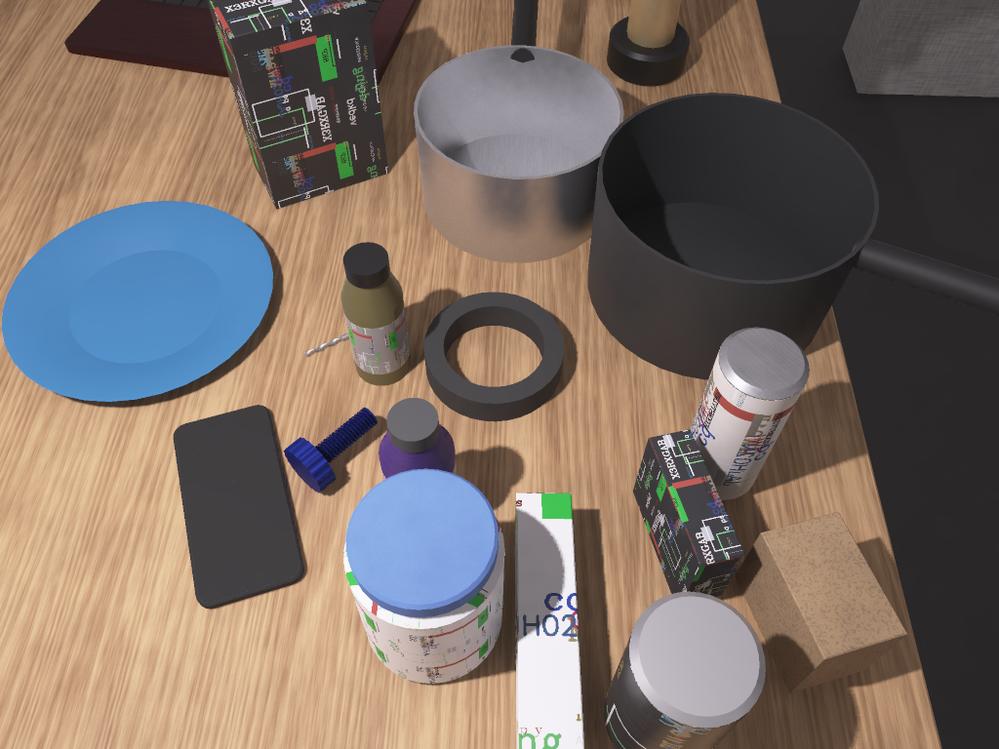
So how far away from us is the can at 747,405 in this picture?
50.3 centimetres.
So how far away from us is the pot at 514,135 in this picture?
81.8 centimetres.
So how far away from us is the box at 304,92 in this picture?
68.6 centimetres.
